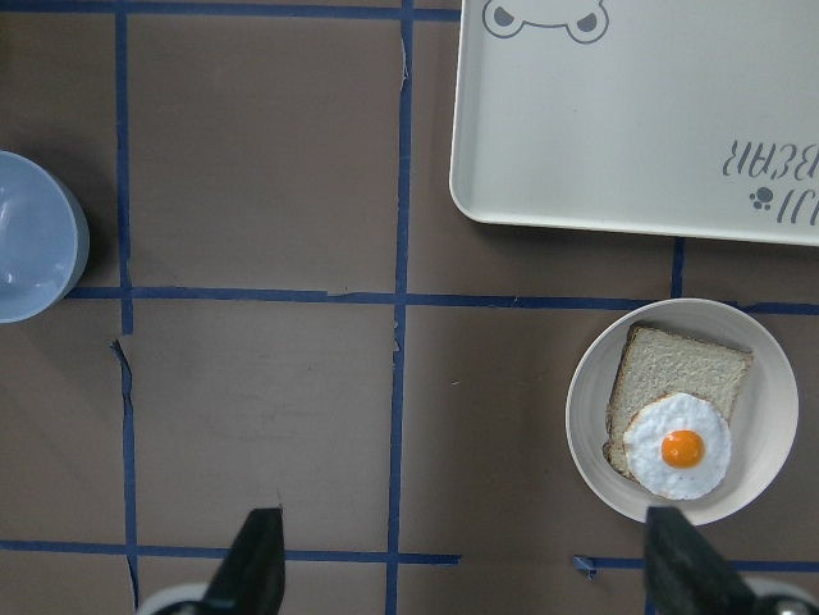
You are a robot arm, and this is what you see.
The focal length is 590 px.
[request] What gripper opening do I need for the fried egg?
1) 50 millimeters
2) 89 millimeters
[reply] 2
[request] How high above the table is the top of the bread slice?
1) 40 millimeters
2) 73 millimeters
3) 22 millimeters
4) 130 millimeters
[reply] 3
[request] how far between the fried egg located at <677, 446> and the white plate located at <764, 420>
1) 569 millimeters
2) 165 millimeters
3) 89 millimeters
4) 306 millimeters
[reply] 3
